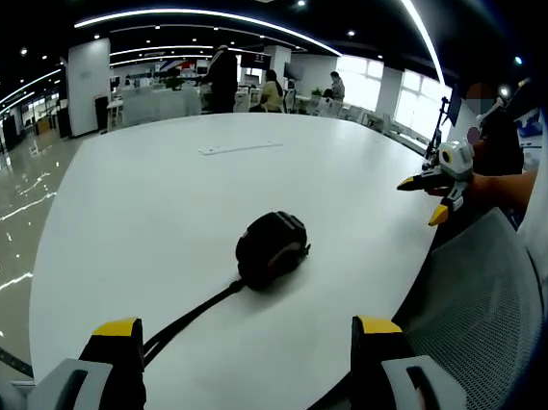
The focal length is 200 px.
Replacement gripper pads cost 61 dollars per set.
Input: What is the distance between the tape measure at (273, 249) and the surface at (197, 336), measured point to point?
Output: ~12.6 cm.
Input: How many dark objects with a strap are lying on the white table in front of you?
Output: One
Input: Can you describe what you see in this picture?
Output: A dark, rounded object with a strap sits on a white table in an open office, with people in the background and another yellow-tipped gripper off to the right.
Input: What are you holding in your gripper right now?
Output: Nothing
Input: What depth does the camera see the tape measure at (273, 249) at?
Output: ~20.6 cm.
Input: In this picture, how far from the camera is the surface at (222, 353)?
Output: ~16.3 cm.
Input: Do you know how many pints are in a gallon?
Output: Eight pints
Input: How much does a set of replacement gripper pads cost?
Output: A set costs 61 dollars.
